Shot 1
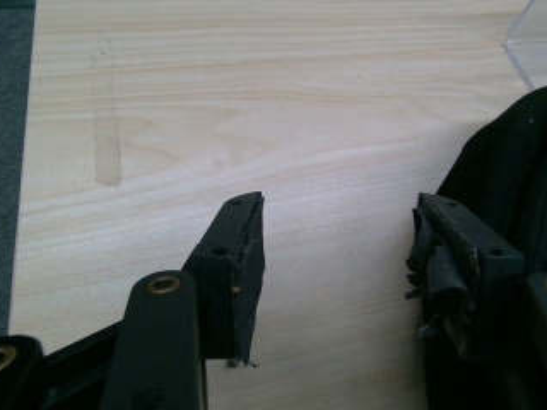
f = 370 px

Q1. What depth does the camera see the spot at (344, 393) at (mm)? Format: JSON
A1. {"result_mm": 128}

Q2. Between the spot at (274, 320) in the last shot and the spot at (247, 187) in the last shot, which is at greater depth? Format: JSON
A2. {"result": "spot at (247, 187) in the last shot"}

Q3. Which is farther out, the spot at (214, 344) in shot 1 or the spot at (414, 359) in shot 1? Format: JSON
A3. {"result": "spot at (414, 359) in shot 1"}

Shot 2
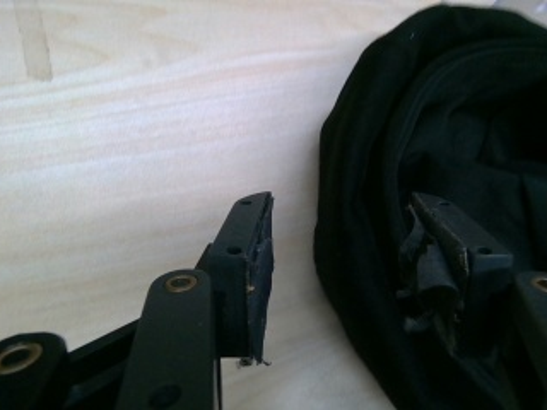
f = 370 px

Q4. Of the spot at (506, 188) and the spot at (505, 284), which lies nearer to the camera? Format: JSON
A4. {"result": "spot at (505, 284)"}

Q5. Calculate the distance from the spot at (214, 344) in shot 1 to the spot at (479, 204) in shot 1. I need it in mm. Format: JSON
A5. {"result_mm": 88}

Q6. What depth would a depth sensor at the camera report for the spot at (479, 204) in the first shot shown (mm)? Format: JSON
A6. {"result_mm": 110}

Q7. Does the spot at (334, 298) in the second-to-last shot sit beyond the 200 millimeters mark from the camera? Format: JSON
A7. {"result": false}

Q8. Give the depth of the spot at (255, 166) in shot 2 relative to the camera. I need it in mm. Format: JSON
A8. {"result_mm": 181}

